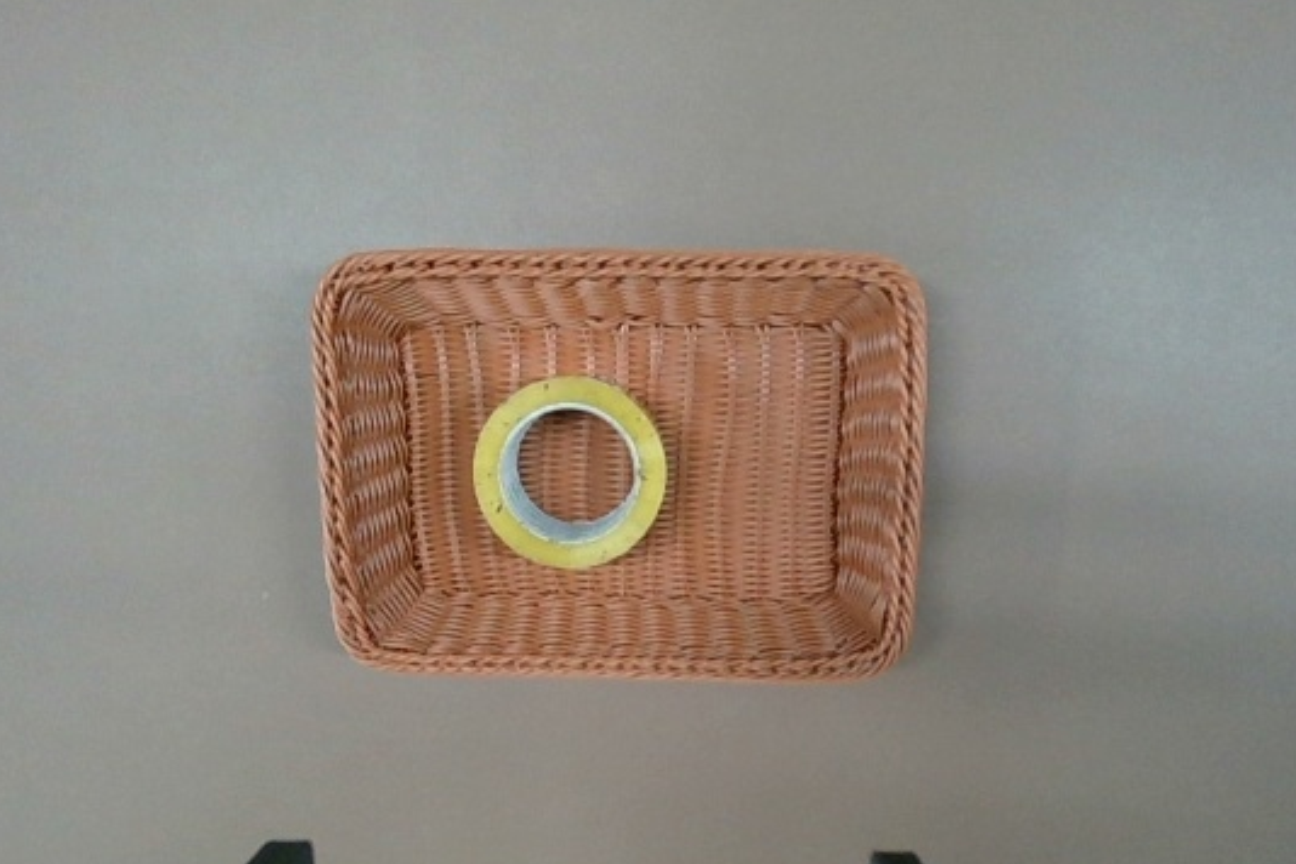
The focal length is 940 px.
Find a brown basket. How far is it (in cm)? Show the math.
Pixel: (772, 365)
Opposite edges: (322, 460), (921, 468)
Size in the image = sqrt((921 - 322)**2 + (468 - 460)**2) = 599 px
Real size ~ 34.5 cm
Depth = focal length * real size / size in the image = 940 * 34.5 / 599 = 54.1 cm
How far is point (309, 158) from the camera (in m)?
0.570
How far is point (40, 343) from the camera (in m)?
0.596
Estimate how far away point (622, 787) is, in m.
0.645
